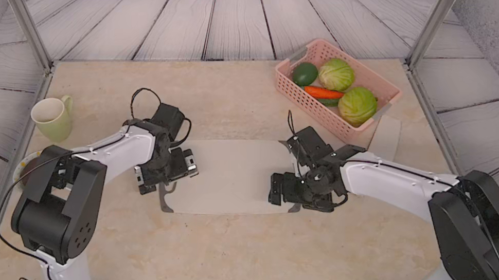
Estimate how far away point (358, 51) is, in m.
1.251
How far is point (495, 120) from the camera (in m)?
0.932
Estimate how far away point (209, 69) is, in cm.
122.7
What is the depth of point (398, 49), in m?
1.245
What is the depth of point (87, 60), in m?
1.270
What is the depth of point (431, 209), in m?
0.477
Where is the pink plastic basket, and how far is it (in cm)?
(319, 51), 120.1 cm
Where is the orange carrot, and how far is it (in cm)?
(319, 93), 112.2 cm
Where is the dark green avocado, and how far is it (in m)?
(304, 74), 1.150 m
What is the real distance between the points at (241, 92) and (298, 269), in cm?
50.9
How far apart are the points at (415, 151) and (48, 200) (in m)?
0.913
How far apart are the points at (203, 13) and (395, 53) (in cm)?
63.9
